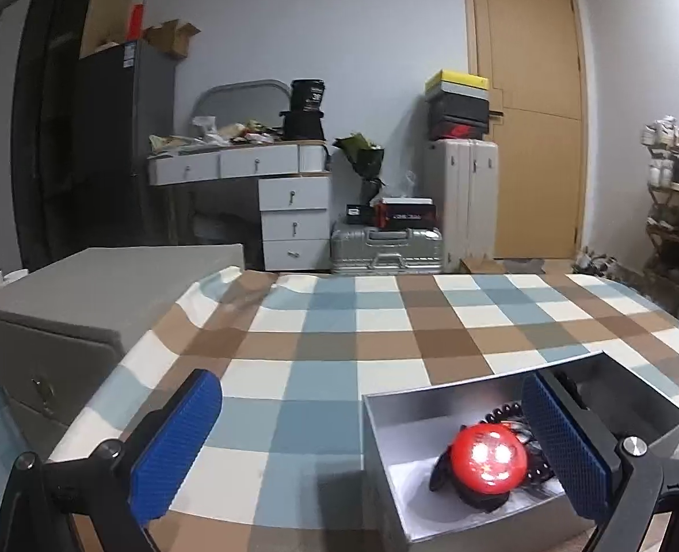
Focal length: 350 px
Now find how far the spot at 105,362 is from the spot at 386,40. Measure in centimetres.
Around 220.0 cm.
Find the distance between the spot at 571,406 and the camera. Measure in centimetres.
Around 7.6 cm.
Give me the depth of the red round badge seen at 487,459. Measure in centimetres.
Around 15.1 cm.
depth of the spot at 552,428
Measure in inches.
Around 3.1 in.
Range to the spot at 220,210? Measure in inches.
Around 82.4 in.
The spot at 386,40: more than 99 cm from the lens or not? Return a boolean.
True
